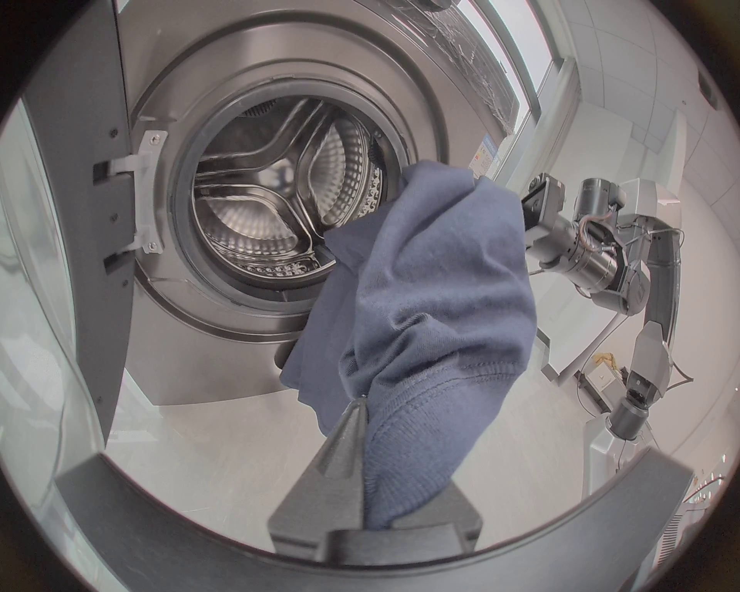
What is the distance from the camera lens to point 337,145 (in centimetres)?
43.9

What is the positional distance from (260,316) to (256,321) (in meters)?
0.015

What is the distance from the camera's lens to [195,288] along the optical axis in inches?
8.28

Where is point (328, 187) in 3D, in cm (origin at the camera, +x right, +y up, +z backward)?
(-11.0, 29.7, -50.6)

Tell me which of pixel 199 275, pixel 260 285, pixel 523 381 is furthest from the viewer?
pixel 523 381

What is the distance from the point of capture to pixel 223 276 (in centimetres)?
24.4

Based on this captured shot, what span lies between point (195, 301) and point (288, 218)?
35.0 centimetres

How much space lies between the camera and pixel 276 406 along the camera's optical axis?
44.8cm

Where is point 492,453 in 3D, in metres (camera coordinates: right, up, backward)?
(0.464, -0.592, -0.551)

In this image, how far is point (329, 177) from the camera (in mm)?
487

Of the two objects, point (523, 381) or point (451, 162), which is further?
point (523, 381)

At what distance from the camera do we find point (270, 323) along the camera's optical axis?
31.5 centimetres

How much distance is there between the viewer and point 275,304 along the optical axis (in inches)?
11.72

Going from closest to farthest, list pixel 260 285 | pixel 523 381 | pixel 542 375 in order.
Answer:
pixel 260 285
pixel 523 381
pixel 542 375

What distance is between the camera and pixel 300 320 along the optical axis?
1.143 ft

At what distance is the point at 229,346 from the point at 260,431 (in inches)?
10.04

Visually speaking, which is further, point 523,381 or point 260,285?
point 523,381

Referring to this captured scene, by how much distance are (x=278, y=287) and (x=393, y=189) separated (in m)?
0.259

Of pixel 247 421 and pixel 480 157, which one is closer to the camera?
pixel 480 157

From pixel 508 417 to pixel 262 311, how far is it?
3.590 feet

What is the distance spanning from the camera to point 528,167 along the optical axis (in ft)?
4.252

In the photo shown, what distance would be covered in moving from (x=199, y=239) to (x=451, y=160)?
1.295 feet

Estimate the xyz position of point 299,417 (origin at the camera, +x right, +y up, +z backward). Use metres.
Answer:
(-0.179, -0.315, -0.453)
